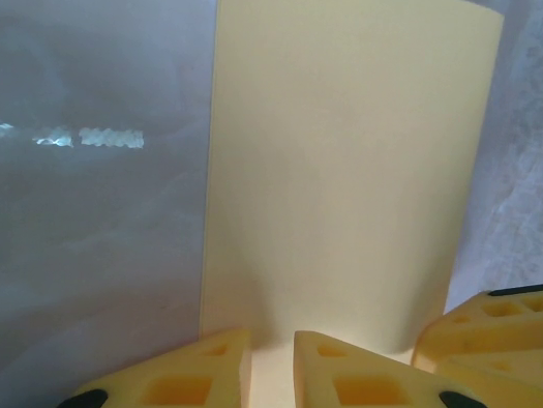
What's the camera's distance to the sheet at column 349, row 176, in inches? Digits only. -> 4.4
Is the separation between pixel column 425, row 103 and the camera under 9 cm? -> No.
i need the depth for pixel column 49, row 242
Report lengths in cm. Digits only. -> 6.1
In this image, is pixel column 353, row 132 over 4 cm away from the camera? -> Yes.
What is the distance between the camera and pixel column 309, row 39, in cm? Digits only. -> 9.1
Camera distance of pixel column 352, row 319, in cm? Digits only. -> 12.7
